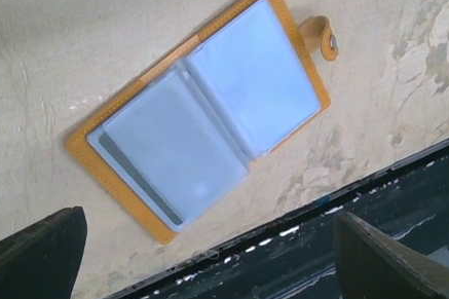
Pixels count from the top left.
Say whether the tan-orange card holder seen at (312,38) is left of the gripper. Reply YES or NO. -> NO
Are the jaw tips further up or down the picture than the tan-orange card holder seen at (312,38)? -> down
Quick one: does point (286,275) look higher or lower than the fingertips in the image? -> lower
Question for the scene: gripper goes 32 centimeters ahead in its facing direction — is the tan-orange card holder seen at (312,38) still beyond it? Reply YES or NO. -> NO
